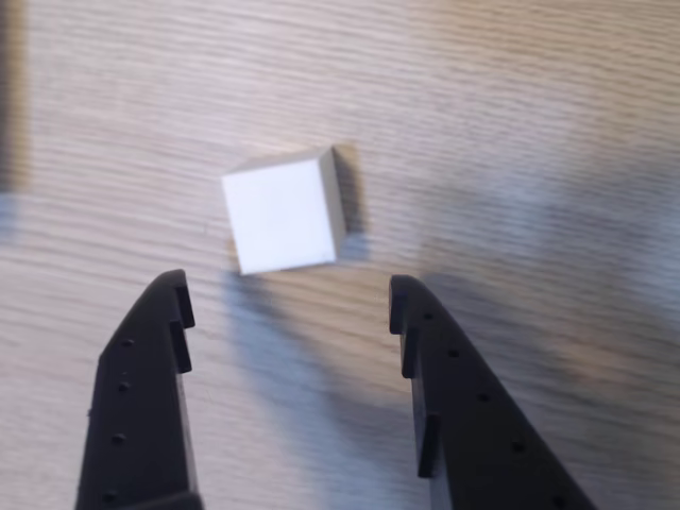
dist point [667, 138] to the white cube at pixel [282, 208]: 12.3 centimeters
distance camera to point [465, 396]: 8.2 centimeters
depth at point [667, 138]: 12.1 centimeters
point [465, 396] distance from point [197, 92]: 11.4 centimeters
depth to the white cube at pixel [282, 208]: 11.8 centimeters
